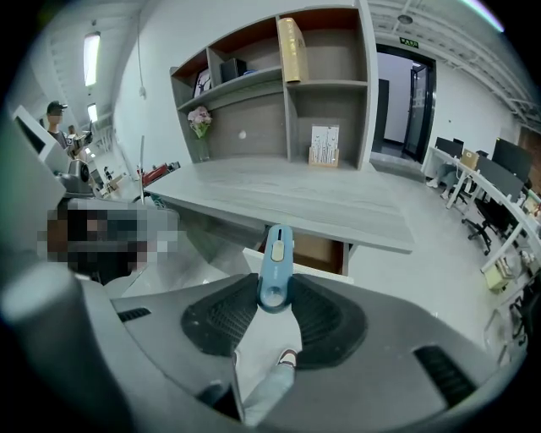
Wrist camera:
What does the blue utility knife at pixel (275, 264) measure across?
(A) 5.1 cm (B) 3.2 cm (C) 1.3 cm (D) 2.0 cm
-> B
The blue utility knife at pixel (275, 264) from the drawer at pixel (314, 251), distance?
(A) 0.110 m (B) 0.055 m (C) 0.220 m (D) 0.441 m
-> C
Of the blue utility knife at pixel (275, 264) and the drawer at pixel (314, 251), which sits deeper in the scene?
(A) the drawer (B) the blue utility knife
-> A
